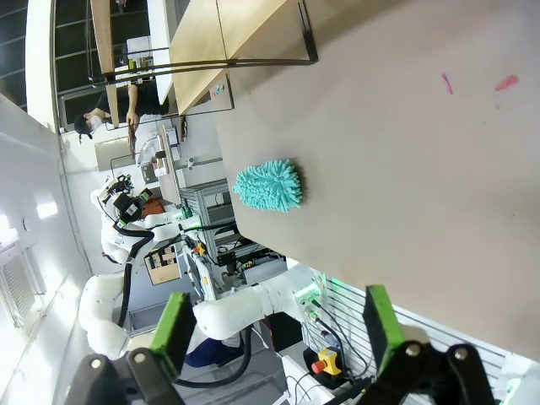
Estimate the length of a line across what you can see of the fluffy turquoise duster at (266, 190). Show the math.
Real span ≈ 10.1 cm
Endpoints: (262, 165), (269, 209)
Span in pixels = √((269 - 262)² + (209 - 165)²) = 45 px
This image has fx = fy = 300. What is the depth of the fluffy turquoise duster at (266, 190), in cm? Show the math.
Depth = focal length · real span / span in pixels = 300 · 10.1 / 45 = 67.3 cm
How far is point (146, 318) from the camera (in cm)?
540.9
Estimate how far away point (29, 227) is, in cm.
288.8
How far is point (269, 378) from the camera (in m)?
3.937
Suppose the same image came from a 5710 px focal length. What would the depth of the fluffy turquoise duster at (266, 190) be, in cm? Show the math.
Depth = focal length · real span / span in pixels = 5710 · 10.1 / 45 = 1281.6 cm
